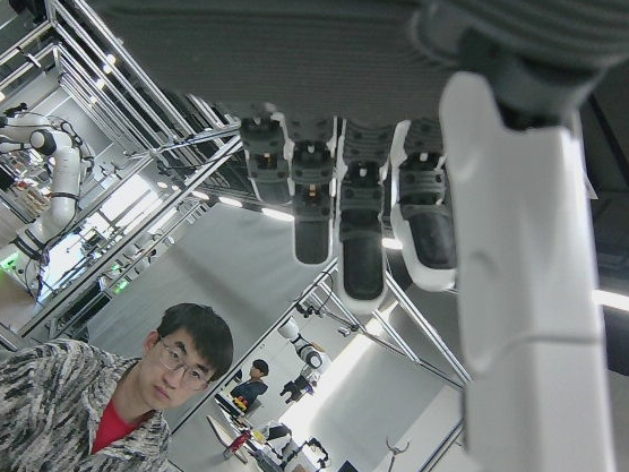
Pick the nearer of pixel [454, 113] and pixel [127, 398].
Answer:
pixel [454, 113]
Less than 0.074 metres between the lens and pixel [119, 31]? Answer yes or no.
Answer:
no
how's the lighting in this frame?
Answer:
It's brightly lit indoors, with some overhead strip lights blown out to white.
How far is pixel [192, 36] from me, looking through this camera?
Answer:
around 0.099 metres
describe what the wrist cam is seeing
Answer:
A tilted view of a robotics lab with a black and white robotic hand in the foreground, a man in glasses and a patterned jacket at lower left, and robot arms and metal framing behind.
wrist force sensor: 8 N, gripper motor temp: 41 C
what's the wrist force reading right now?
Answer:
The wrist force sensor reads 8 N.
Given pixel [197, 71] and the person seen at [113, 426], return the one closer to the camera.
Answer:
pixel [197, 71]
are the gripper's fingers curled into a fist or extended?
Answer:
The fingers are extended, not curled into a fist.
